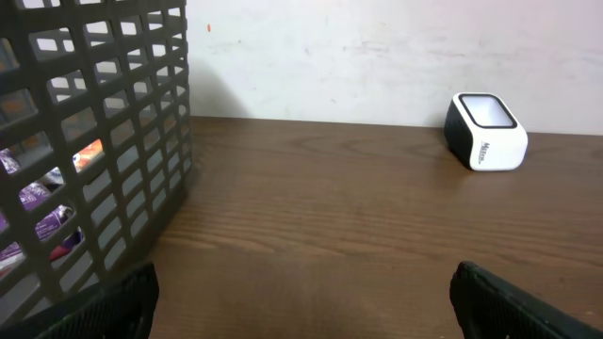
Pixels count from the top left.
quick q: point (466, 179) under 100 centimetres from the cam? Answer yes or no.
yes
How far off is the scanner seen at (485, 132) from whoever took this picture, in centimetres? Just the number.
45.1
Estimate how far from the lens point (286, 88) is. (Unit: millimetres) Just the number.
588
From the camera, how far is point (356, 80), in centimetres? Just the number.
57.4
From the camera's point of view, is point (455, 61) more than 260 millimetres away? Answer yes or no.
yes
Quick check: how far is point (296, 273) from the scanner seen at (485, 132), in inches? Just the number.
13.8
